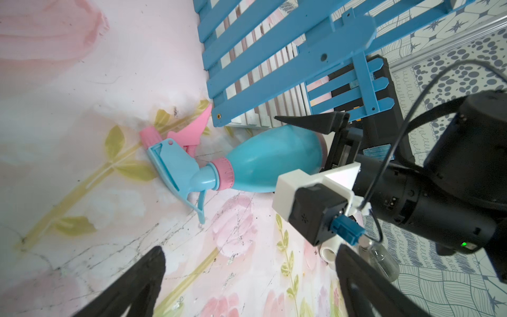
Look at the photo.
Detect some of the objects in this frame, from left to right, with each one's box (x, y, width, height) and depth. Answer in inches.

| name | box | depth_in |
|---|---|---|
| blue wooden crate | [194, 0, 279, 127] | 5.0 |
| clear glass jar | [358, 242, 42, 40] | 20.1 |

